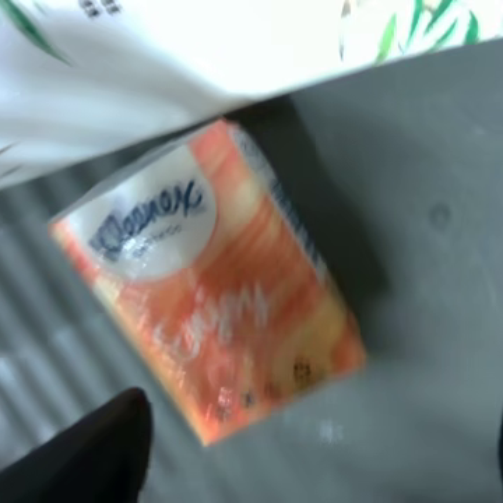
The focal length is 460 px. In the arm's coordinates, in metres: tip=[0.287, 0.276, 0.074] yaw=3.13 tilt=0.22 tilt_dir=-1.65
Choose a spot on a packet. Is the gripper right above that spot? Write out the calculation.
Packet: at (186, 245)
Going straight down, the gripper lands at: (312, 362)
Gap right in the image ≈ -0.030 m
Gap up in the image ≈ 0.032 m
Image right, in the arm's axes = (cos(yaw), sin(yaw)) = (cos(3.13), sin(3.13)) = (-1.000, 0.012)
Image up, in the arm's axes = (-sin(yaw), cos(yaw)) = (-0.012, -1.000)
Move = gap right × image right + gap up × image up = -0.030 × (-1.000, 0.012) + 0.032 × (-0.012, -1.000) = (0.030, -0.032) m
New position = tip + move = (0.287, 0.276) + (0.030, -0.032) = (0.317, 0.244) m
Distance to move = √(0.030² + (-0.032)²) = 0.044 m
Lined up (within 0.02 m)? 0.044 ≥ 0.02, so no
